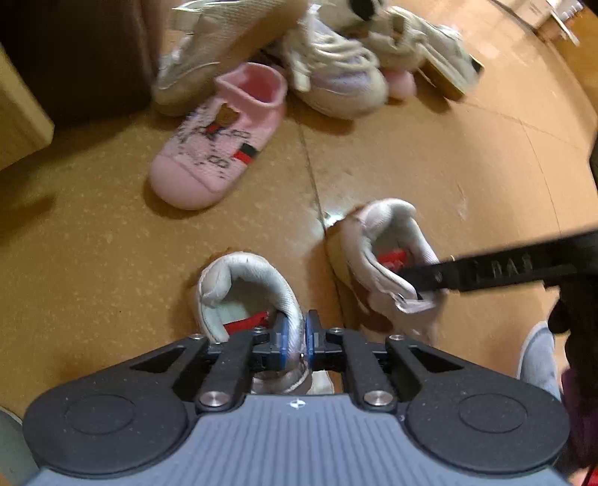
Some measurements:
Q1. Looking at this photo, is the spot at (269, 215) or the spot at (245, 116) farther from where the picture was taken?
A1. spot at (269, 215)

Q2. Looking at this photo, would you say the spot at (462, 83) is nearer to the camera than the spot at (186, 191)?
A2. no

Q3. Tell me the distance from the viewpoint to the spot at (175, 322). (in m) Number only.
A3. 0.186

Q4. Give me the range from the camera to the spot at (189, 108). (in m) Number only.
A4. 0.199

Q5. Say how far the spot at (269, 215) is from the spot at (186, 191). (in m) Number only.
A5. 0.067

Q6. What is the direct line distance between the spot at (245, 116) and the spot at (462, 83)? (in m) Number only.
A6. 0.281

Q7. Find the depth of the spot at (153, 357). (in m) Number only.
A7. 0.075

